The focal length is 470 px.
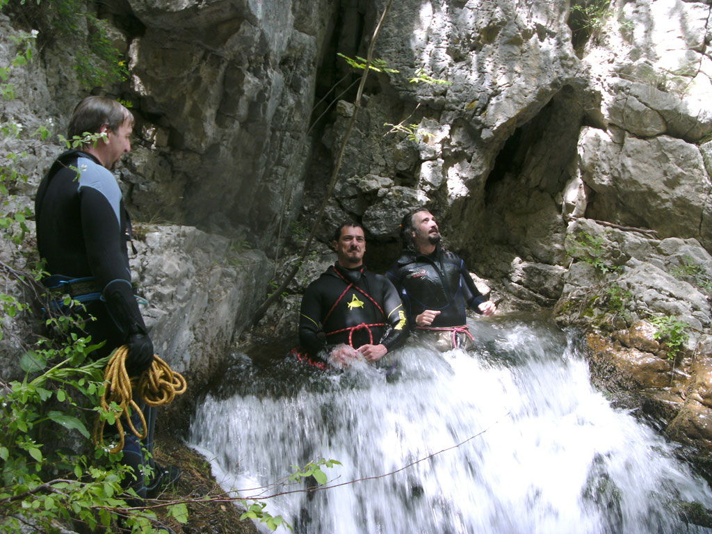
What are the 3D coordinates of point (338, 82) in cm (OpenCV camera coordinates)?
(-20, -207, 528)

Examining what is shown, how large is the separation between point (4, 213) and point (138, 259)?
0.83 m

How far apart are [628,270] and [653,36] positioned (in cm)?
281

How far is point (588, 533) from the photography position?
3012 mm

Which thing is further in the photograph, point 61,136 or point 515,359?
point 515,359

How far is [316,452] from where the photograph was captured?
128 inches

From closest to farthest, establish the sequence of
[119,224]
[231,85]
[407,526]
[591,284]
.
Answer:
[119,224]
[407,526]
[231,85]
[591,284]

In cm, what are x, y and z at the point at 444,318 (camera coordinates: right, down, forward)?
(84, 49, 447)

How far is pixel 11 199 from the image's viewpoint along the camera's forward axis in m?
2.27

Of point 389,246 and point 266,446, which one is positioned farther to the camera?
point 389,246

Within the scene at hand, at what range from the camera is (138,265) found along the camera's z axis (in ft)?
9.56

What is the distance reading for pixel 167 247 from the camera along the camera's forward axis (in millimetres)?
3227

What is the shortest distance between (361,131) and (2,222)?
4.28 m

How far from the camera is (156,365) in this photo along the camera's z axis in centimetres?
212

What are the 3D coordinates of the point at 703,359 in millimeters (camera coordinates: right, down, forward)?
(2922, 775, 3957)

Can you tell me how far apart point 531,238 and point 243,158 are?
12.1 ft

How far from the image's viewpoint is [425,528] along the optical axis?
3.00 meters

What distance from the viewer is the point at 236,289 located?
4.12 meters

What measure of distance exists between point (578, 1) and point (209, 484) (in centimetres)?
663

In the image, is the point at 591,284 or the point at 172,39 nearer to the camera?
the point at 172,39

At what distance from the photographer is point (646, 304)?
4457 millimetres

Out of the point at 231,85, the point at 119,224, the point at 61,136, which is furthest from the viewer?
the point at 231,85

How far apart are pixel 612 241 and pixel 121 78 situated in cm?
513
